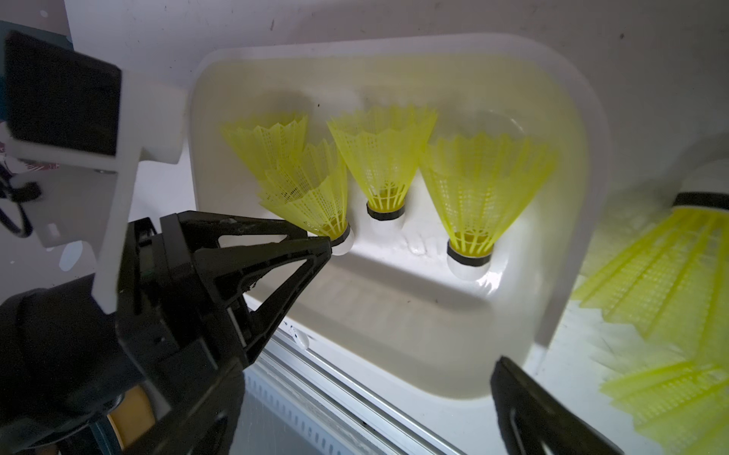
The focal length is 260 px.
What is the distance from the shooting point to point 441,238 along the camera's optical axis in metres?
0.18

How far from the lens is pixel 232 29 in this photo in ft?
0.76

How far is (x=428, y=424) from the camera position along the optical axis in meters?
0.23

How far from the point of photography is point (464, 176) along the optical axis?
13.7 cm

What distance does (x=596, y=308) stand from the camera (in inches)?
5.79

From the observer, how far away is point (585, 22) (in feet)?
0.41

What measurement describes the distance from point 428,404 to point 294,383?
6.59 inches

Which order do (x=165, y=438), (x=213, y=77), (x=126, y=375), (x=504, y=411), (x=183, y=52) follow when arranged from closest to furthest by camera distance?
(x=165, y=438) < (x=504, y=411) < (x=126, y=375) < (x=213, y=77) < (x=183, y=52)

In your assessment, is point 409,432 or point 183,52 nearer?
point 409,432

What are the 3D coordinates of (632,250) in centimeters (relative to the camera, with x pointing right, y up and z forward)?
(13.7, -1.2, 13.0)

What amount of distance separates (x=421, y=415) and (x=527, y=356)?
157 millimetres

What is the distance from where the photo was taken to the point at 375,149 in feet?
0.48

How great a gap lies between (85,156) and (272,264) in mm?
79

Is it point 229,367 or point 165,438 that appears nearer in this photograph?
point 165,438

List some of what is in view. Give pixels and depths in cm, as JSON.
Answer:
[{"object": "white storage box", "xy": [591, 157], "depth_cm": 8.7}]

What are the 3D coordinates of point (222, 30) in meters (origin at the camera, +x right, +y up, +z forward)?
(-0.131, 0.170, 0.237)

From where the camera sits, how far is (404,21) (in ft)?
0.53

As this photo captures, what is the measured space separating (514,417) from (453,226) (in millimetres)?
84
